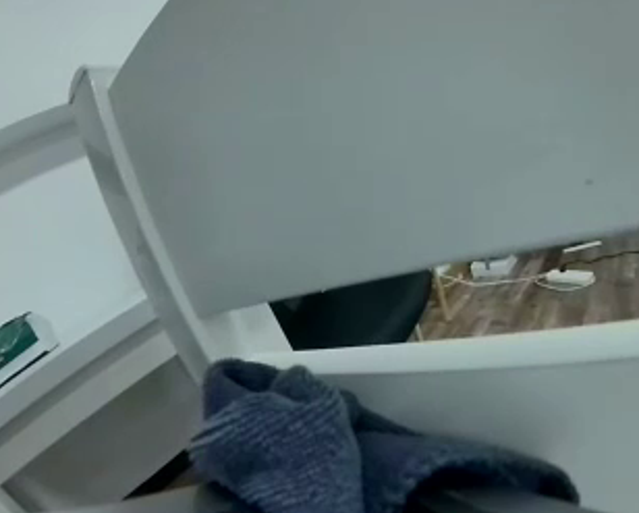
Question: So how far away from us is the surface at (513, 264) in this picture? Round it.
Answer: 1.64 m

Question: distance from the surface at (515, 329) to the surface at (505, 310)? Round it.
Answer: 0.16 m

Question: From this vantage point, how far off is the surface at (96, 362)? Round it.
Answer: 0.28 m

Question: Could you estimate how far the surface at (525, 322) is from the camera? Round it.
Answer: 1.11 m

Question: Who is nearer to the camera, the surface at (505, 285) or the surface at (505, 310)?
Answer: the surface at (505, 310)

Question: Can you tell how far the surface at (515, 329) is from the camera? Round it.
Answer: 1.11 m

Question: Does the surface at (100, 225) lie beyond 0.5 m of the camera? (Y/N)
Answer: Y

Question: Calculate the distance from the surface at (505, 285) to the surface at (100, 225). Round it.
Answer: 1.85 m

